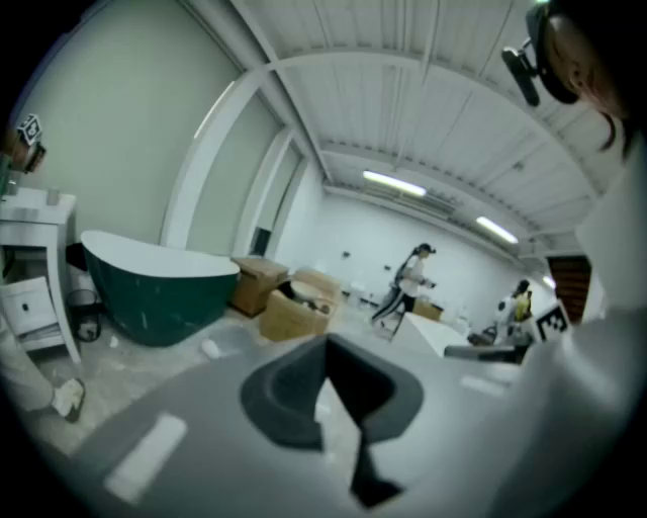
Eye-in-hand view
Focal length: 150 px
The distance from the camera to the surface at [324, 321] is 3.9 feet.
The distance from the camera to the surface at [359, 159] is 7.7 feet.
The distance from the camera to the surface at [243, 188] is 5.5 feet.
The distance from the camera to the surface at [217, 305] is 3.7 feet.
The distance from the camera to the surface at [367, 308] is 10.5 feet.
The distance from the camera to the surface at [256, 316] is 5.1 feet.
